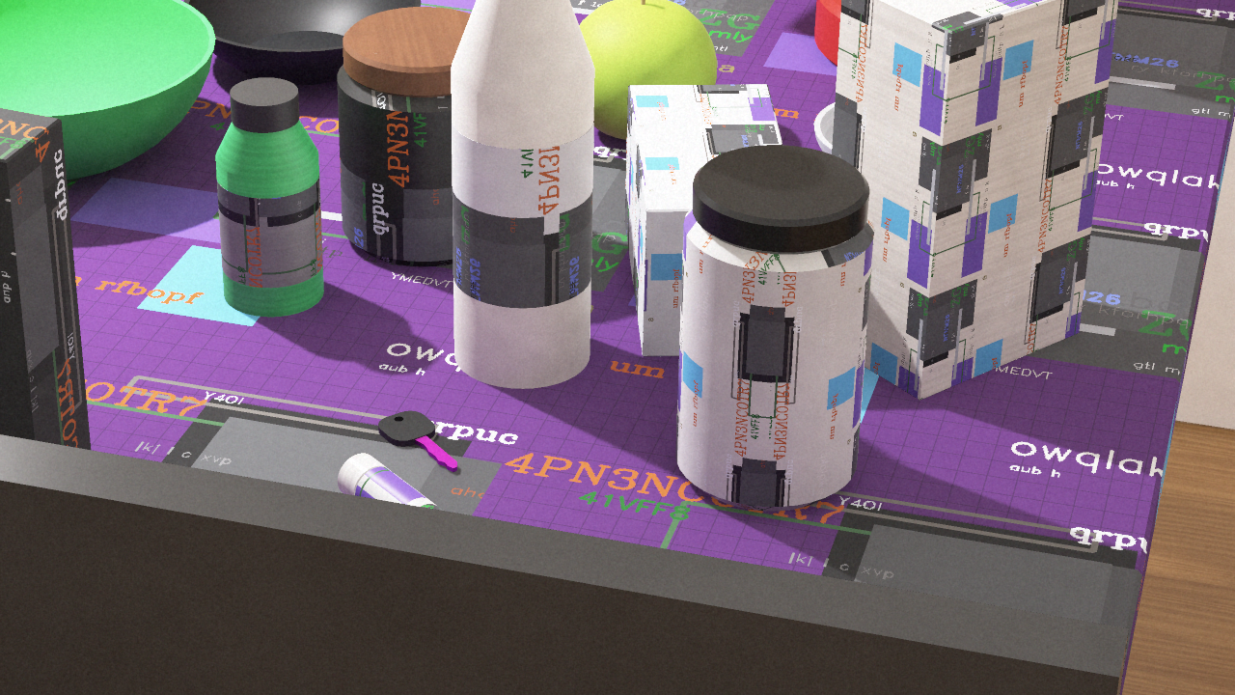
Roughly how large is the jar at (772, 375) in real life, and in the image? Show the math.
True span ≈ 14.6 cm
Edge pixels: (768, 510), (781, 145)
Span in pixels = √((781 − 768)² + (510 − 145)²) = 365 px
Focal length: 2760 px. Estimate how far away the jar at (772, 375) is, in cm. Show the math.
Depth = focal length × true span / span in pixels = 2760 × 14.6 / 365 = 110.4 cm
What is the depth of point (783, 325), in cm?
106.4
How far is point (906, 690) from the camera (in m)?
0.66
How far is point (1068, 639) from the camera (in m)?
0.65
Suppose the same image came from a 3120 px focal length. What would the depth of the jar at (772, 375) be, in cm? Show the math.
Depth = focal length × true span / span in pixels = 3120 × 14.6 / 365 = 124.8 cm
